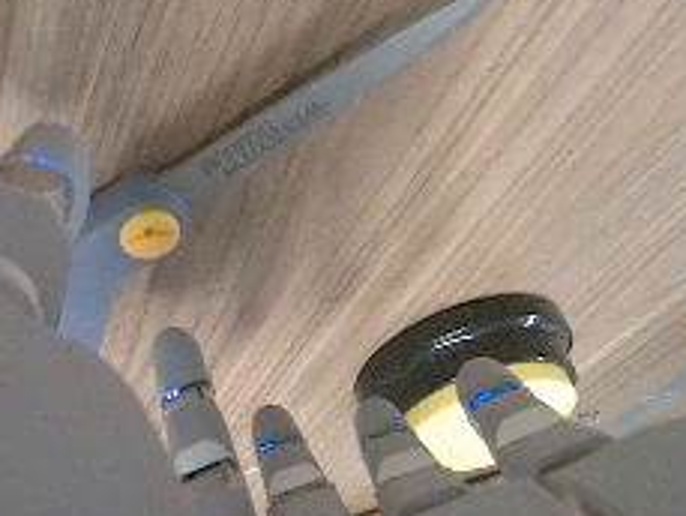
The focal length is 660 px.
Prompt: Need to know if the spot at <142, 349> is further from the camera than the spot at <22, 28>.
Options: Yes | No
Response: Yes

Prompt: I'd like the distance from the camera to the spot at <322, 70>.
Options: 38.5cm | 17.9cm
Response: 17.9cm

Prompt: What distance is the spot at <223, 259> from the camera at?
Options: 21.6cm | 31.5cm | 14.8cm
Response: 21.6cm

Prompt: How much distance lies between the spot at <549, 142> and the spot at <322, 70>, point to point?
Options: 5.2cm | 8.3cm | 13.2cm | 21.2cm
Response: 8.3cm

